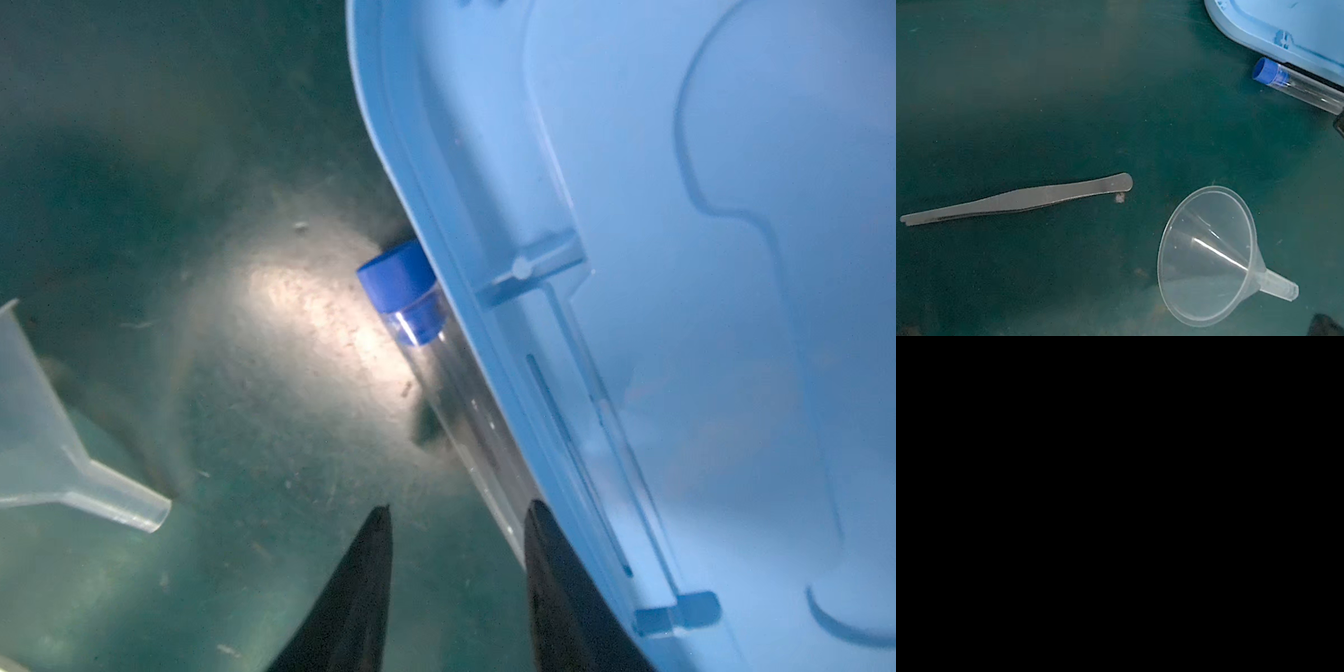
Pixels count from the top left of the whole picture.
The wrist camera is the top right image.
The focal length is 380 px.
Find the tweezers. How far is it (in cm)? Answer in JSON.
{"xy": [1016, 199], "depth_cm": 20.2}
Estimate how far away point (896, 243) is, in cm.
18.5
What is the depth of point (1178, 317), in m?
0.203
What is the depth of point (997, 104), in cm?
21.7
